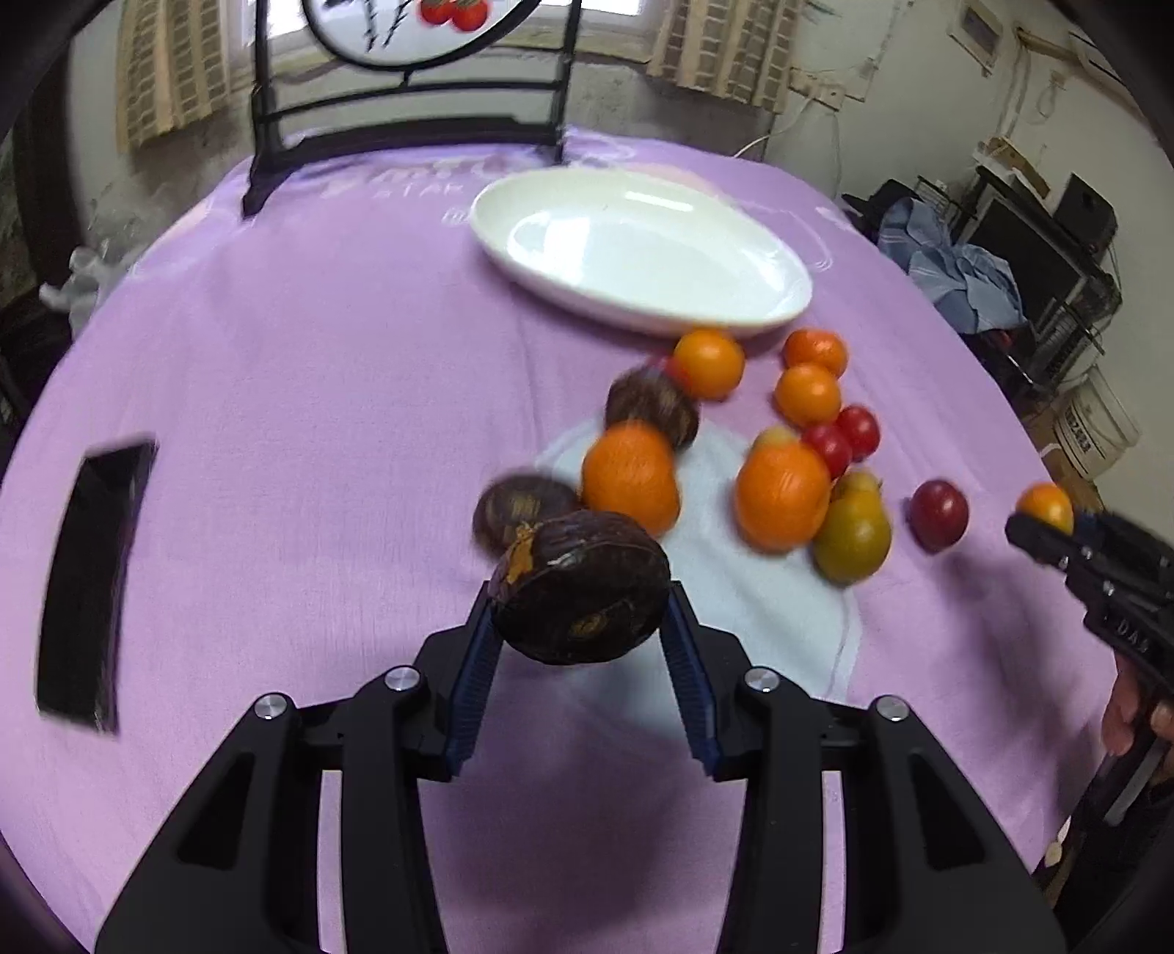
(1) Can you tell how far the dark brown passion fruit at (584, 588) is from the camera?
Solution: 4in
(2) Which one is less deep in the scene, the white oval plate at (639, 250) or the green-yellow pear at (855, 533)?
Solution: The green-yellow pear
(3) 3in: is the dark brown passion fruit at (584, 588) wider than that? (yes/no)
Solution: No
